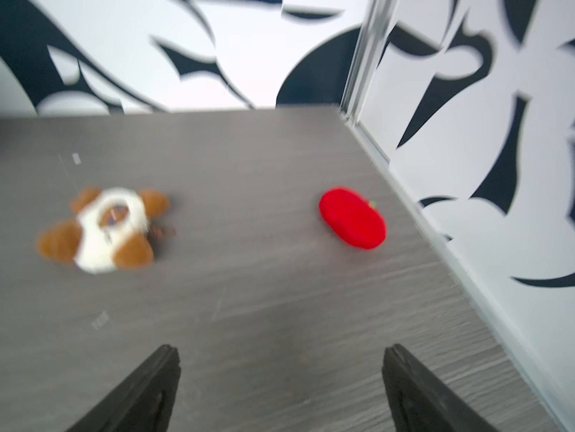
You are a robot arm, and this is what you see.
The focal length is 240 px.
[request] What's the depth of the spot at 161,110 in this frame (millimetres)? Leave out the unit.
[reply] 430
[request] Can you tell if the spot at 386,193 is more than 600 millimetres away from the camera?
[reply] nope
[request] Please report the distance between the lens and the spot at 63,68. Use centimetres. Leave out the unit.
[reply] 35.4
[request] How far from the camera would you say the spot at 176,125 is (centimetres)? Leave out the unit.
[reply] 40.5
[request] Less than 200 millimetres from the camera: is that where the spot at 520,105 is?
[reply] nope
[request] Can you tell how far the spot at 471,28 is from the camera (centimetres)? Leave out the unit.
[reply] 28.1
